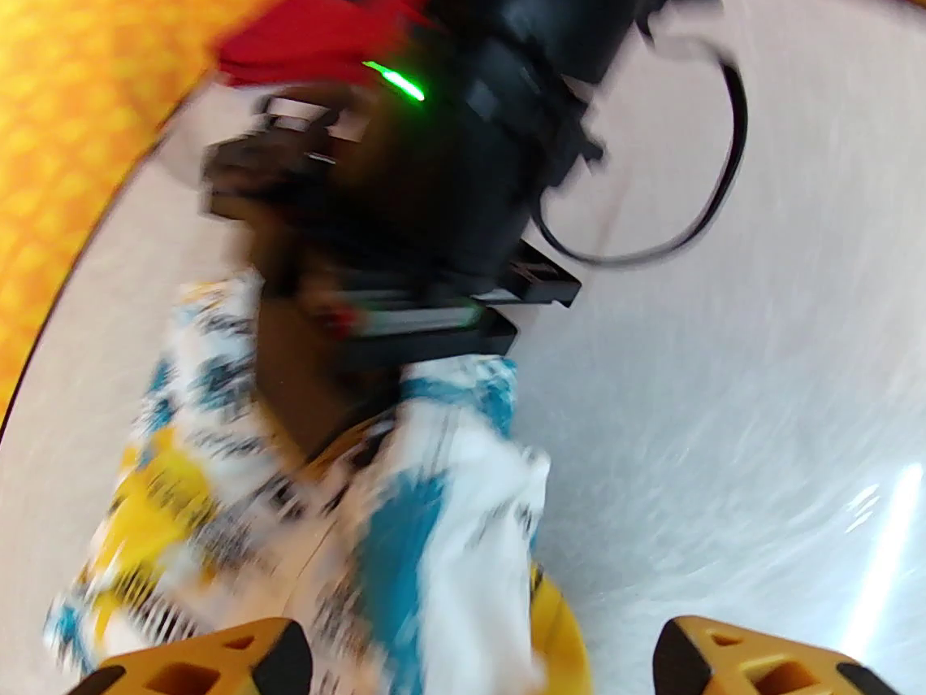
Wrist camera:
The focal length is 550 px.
At what distance from the camera does the cloth at (395, 545) appear? Answer in a sentence.

In camera coordinates, the cloth at (395, 545) has a depth of 4.7 inches.

How much left-right adjustment before the fingers are lined up with the cloth at (395, 545)? Answer in a sentence.

To line the gripper up with the cloth at (395, 545), it needs to move 0.4 inches to the left.

